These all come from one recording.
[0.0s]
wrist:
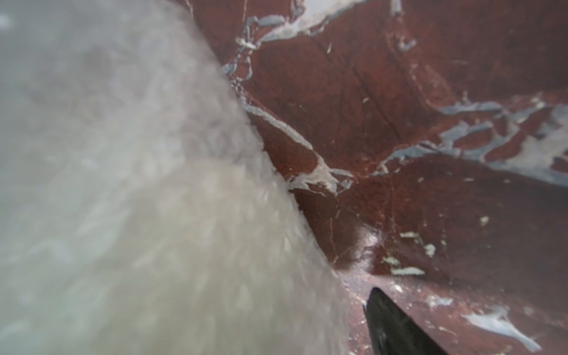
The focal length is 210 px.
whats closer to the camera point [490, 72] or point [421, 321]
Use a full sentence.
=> Between point [490, 72] and point [421, 321], the one closer to the camera is point [490, 72].
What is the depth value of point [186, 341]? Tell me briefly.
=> Point [186, 341] is at a depth of 2.3 in.
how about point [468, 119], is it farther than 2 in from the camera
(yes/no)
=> yes
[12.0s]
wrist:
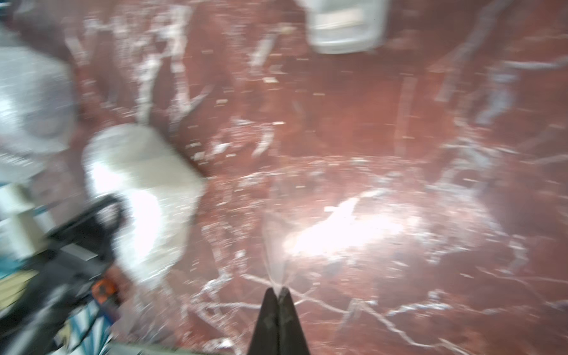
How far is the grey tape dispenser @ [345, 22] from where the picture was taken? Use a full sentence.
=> Relative to the camera, the grey tape dispenser @ [345, 22] sits at a depth of 5.7 in.
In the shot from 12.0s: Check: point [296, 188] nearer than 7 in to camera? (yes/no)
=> no
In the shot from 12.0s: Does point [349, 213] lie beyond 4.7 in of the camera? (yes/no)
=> yes
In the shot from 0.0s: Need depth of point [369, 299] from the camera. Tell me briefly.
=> The range from the camera to point [369, 299] is 3.7 in.
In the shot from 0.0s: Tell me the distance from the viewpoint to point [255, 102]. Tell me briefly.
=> The camera depth at point [255, 102] is 4.0 in.
